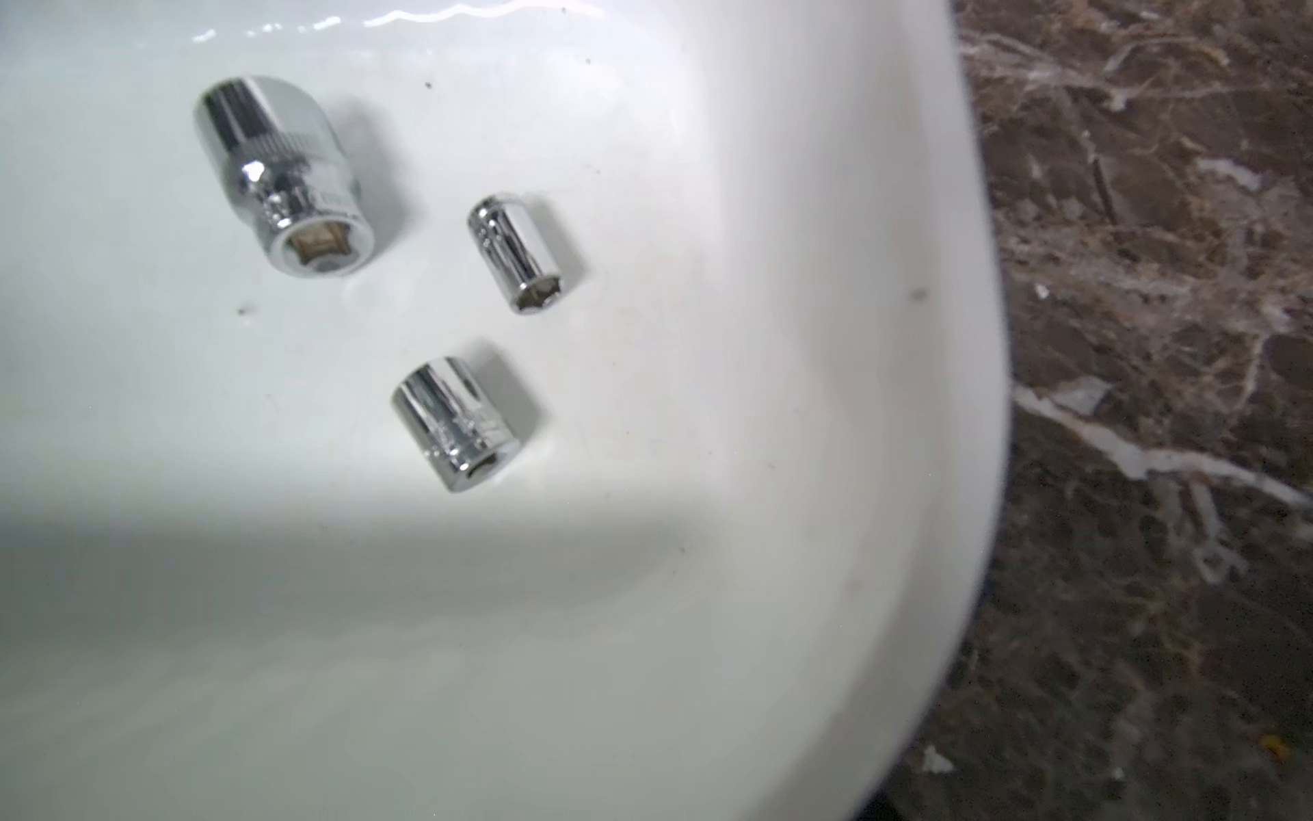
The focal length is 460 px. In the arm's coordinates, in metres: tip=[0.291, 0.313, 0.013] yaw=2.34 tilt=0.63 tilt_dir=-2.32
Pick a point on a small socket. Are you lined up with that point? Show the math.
Small socket: at (517, 254)
Where the gripper would land if lowered straight down: (653, 683)
Offset right in the picture ≈ -0.030 m
Offset up in the picture ≈ 0.083 m
Picture right, in the arm's axes = (cos(yaw), sin(yaw)) = (cos(2.34), sin(2.34)) = (-0.696, 0.718)
Picture up, in the arm's axes = (-sin(yaw), cos(yaw)) = (-0.718, -0.696)
Move = offset right × picture right + offset up × picture up = -0.030 × (-0.696, 0.718) + 0.083 × (-0.718, -0.696) = (-0.039, -0.079) m
Goal = tip + move = (0.291, 0.313) + (-0.039, -0.079) = (0.252, 0.234) m
Distance to move = √((-0.039)² + (-0.079)²) = 0.088 m
Lined up (within 0.02 m)? 0.088 ≥ 0.02, so no
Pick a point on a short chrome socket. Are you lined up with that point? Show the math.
Short chrome socket: at (289, 183)
Where the gripper would land if lowered straight down: (653, 683)
Offset right in the picture ≈ -0.071 m
Offset up in the picture ≈ 0.091 m
Picture right, in the arm's axes = (cos(yaw), sin(yaw)) = (cos(2.34), sin(2.34)) = (-0.696, 0.718)
Picture up, in the arm's axes = (-sin(yaw), cos(yaw)) = (-0.718, -0.696)
Move = offset right × picture right + offset up × picture up = -0.071 × (-0.696, 0.718) + 0.091 × (-0.718, -0.696) = (-0.016, -0.114) m
Goal = tip + move = (0.291, 0.313) + (-0.016, -0.114) = (0.275, 0.199) m
Distance to move = √((-0.016)² + (-0.114)²) = 0.115 m
Lined up (within 0.02 m)? 0.115 ≥ 0.02, so no
